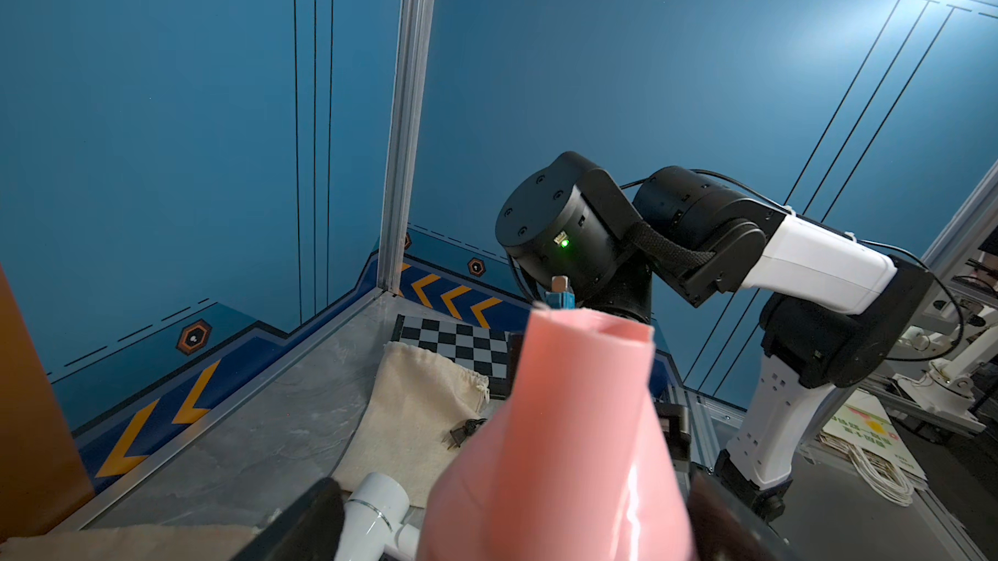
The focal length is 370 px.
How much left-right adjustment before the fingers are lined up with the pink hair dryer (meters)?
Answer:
Right: 0.006 metres
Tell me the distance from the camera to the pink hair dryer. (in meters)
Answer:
About 0.057 metres
